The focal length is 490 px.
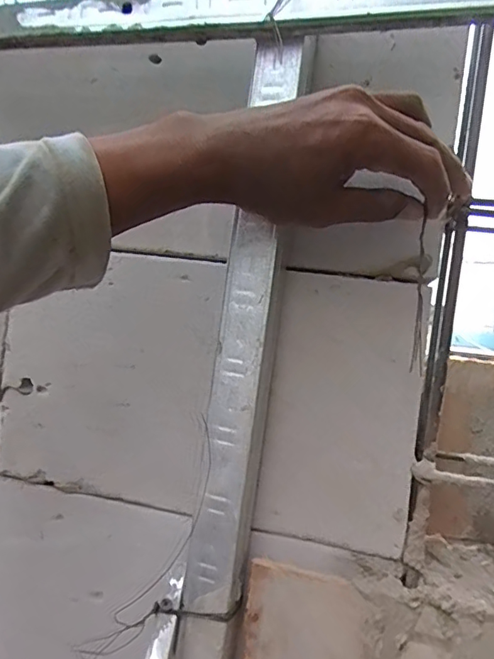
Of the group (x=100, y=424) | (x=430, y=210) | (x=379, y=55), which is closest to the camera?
(x=430, y=210)

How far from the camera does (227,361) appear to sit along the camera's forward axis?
342 mm

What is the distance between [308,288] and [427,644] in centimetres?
25.4

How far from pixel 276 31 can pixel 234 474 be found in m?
0.302

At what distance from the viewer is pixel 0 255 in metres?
0.247

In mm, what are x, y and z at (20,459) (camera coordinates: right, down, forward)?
(-193, 110, 417)

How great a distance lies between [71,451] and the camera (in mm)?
410

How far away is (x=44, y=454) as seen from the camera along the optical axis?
414mm

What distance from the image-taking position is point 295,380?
350 millimetres

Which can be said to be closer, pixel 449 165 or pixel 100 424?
pixel 449 165

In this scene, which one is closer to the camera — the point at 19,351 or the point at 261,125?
the point at 261,125

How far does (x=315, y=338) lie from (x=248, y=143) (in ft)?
0.474

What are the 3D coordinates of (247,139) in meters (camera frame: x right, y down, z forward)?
(0.001, -0.109, 0.281)

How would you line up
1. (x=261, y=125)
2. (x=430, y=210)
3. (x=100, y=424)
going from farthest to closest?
(x=100, y=424) > (x=430, y=210) > (x=261, y=125)

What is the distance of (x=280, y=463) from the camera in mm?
361

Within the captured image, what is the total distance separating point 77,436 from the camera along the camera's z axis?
41.0cm

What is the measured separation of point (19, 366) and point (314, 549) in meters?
0.283

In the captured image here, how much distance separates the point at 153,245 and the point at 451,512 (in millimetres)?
351

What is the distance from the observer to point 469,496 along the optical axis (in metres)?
0.440

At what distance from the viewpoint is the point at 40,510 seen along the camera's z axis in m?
0.411

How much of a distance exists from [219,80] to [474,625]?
1.455 feet

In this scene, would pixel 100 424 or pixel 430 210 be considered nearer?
pixel 430 210

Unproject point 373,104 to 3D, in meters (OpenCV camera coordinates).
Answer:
(0.070, -0.125, 0.272)
